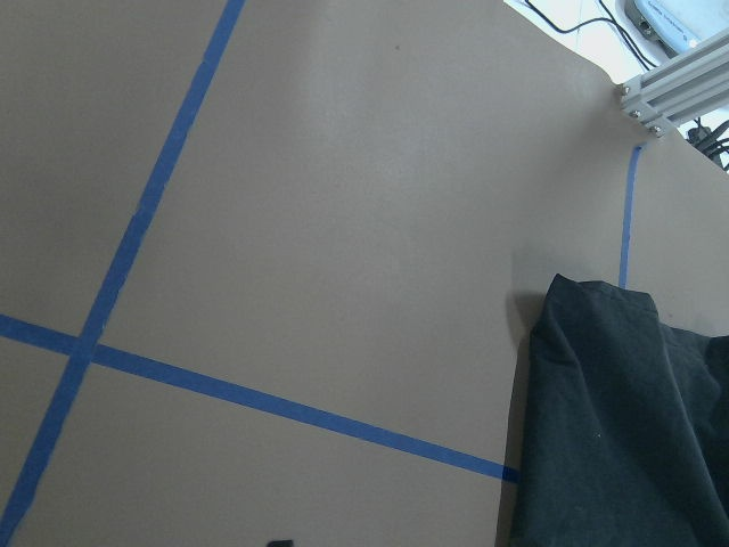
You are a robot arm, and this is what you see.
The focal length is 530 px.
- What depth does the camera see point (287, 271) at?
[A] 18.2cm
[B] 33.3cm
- [B]
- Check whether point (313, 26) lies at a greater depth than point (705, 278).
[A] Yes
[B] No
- [B]
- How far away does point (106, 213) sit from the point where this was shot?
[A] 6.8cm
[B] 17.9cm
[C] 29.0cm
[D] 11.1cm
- [C]
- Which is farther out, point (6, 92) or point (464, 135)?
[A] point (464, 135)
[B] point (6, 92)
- [A]
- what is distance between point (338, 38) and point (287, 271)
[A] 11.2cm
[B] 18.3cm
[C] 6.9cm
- [B]
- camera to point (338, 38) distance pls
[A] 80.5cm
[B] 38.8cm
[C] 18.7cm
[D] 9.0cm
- [B]
